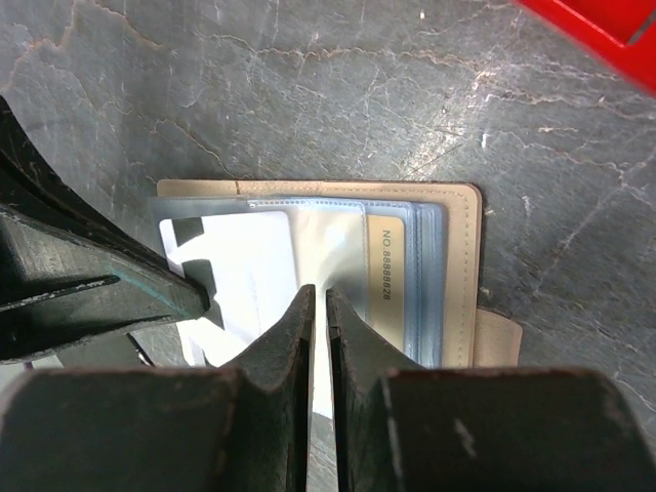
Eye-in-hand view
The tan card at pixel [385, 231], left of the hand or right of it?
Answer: right
